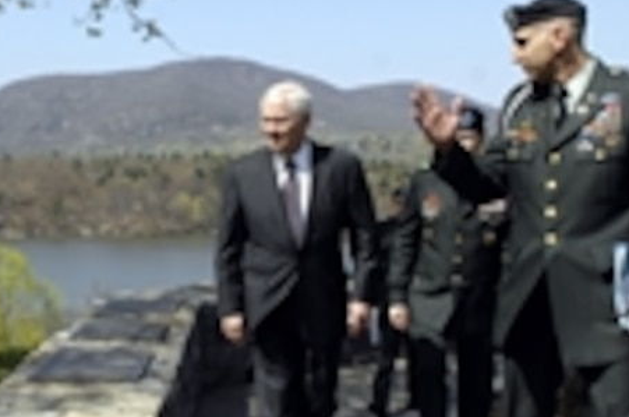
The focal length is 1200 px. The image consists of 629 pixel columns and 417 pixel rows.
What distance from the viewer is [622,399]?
13.6 feet

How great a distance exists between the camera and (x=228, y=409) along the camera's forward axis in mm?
9436

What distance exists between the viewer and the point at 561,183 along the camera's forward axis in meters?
4.19

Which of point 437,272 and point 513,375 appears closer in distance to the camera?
point 513,375

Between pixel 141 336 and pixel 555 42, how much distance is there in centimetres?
515

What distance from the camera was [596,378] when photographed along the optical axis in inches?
166

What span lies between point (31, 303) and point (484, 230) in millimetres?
42386

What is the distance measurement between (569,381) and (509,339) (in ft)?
13.1

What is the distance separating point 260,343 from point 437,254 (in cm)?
160

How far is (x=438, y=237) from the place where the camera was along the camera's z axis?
6568mm

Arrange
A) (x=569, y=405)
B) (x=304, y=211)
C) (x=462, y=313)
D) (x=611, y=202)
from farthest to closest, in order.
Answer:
1. (x=569, y=405)
2. (x=462, y=313)
3. (x=304, y=211)
4. (x=611, y=202)

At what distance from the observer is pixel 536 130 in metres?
4.27

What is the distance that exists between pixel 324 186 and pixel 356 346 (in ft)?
21.5

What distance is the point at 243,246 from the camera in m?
5.35

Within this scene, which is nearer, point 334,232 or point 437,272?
point 334,232

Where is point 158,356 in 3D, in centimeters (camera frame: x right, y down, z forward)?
(-102, 97, 778)

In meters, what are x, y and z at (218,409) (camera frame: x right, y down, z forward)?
(-0.76, 1.59, 9.42)

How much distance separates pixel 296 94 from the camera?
16.7 feet

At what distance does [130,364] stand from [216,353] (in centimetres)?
302

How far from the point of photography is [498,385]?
34.9 ft

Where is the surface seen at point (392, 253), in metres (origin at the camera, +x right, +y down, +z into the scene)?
(0.41, 0.24, 6.52)

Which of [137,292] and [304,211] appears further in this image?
[137,292]

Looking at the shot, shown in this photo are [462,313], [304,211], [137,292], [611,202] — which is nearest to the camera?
[611,202]
